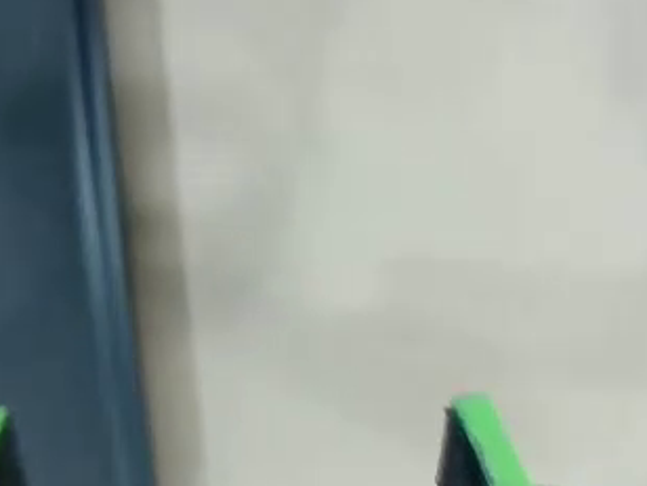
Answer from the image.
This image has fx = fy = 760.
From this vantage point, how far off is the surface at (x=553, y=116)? 20.1 centimeters
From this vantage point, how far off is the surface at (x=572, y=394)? 21.3 centimeters
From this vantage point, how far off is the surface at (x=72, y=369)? 23.3 centimeters
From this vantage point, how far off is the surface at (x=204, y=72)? 21.3 centimeters
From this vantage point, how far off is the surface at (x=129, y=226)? 22.5 centimeters
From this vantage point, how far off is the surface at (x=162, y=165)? 22.0 centimeters
